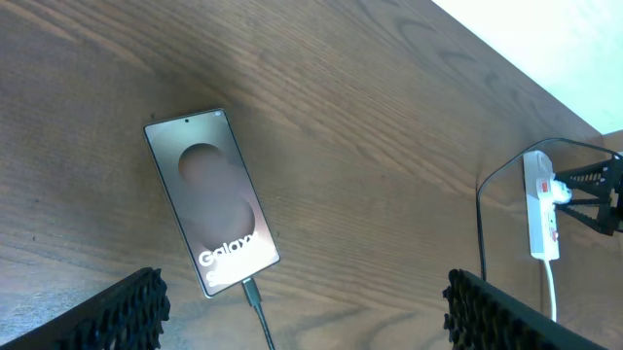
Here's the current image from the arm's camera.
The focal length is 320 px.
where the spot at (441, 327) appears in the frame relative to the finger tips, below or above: below
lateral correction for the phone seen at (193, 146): left
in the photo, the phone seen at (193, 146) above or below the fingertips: above
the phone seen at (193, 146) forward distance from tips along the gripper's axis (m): 0.20
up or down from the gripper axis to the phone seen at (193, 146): down
